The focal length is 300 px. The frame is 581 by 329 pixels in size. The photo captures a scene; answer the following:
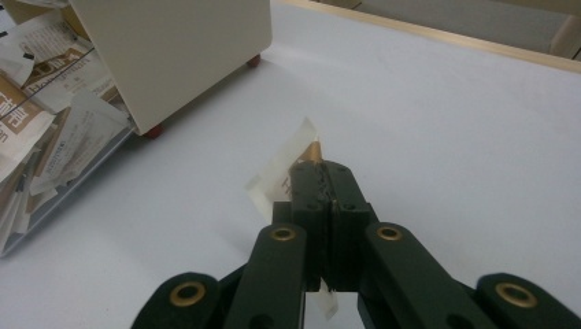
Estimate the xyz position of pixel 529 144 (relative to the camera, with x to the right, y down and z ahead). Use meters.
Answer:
(0.178, -0.015, 0.220)

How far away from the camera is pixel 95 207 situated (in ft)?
0.622

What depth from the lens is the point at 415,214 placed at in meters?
0.183

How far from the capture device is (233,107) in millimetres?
252

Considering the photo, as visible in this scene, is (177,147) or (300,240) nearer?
(300,240)

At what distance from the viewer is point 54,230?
0.587 feet

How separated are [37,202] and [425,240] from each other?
22.4 centimetres

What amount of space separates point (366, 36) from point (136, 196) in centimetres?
28.3

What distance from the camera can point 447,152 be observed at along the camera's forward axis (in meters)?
0.215

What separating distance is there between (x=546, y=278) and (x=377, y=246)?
0.501ft

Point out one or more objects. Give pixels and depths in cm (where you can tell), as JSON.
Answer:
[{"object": "packet-stuffed drawer", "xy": [41, 129], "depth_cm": 15.8}, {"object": "paper packet", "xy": [277, 170]}, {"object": "counter", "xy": [444, 124], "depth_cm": 23.5}]

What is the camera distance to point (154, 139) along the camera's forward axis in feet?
0.750

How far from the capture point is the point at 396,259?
62 millimetres

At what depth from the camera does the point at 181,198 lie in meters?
0.193

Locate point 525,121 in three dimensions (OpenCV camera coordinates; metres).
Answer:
(0.189, -0.034, 0.237)

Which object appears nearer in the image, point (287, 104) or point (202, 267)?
point (202, 267)

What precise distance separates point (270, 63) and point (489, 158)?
206 millimetres
